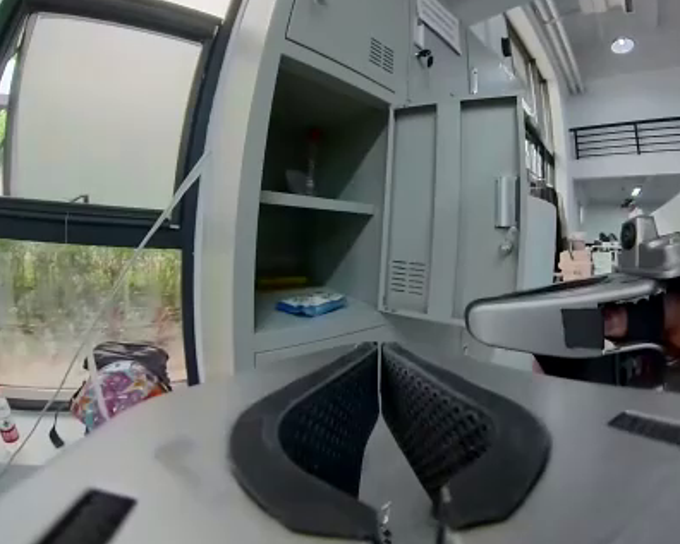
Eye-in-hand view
What is the distance between the camera and point (176, 309)?

92.9 cm

Estimate depth: point (473, 210).

39.7 cm

Point (176, 223) is less than 39 cm from camera, true?

No

How much distance separates the camera from point (570, 9)?

182.9 cm

